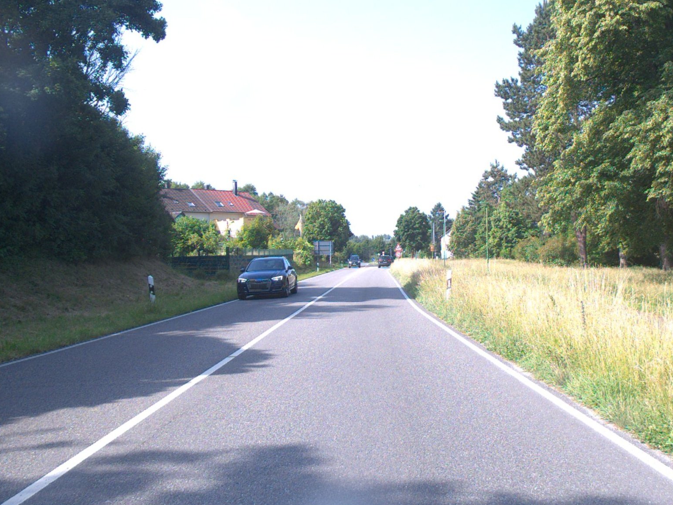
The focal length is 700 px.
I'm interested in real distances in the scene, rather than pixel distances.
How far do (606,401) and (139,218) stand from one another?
2605cm

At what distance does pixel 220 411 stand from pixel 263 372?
2129mm

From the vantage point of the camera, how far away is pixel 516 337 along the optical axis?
1073 centimetres

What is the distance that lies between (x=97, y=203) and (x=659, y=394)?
78.3ft

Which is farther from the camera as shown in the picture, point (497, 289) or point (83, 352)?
point (497, 289)

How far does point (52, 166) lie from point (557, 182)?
64.0 feet

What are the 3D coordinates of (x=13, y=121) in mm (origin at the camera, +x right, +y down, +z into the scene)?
(-10372, -3997, 23048)

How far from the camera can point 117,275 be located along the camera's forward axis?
27.3 m

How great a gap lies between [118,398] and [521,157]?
152 feet

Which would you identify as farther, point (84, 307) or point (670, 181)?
point (670, 181)

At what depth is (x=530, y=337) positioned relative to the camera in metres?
9.99

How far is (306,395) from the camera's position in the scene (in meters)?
7.57

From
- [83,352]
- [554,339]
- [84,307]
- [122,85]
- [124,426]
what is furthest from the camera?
[122,85]

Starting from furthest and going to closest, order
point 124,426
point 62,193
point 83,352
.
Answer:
point 62,193
point 83,352
point 124,426

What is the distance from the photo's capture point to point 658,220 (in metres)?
30.8

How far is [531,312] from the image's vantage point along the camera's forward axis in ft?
35.5

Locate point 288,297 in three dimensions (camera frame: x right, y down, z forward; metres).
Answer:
(-1.72, 1.55, 25.60)

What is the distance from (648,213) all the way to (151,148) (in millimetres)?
23429

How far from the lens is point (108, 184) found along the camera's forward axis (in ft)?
91.8

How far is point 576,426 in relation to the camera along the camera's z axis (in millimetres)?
6168

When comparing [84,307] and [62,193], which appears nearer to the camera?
[84,307]

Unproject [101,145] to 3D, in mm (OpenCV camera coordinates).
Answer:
(-8515, -3718, 25916)

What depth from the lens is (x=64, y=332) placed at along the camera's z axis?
13908 millimetres
